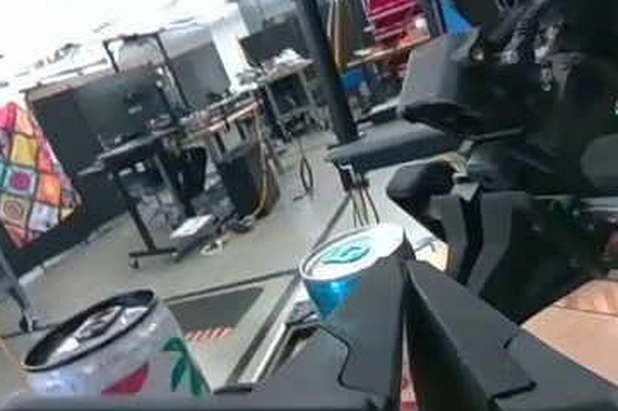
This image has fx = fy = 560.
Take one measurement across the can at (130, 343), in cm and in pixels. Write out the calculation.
Actual span: about 5.9 cm
Opposite edges: (36, 343), (185, 343)
Apparent span = 185 - 36 = 149 px
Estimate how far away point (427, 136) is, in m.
1.081
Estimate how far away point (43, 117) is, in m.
5.135
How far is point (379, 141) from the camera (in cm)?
114.3
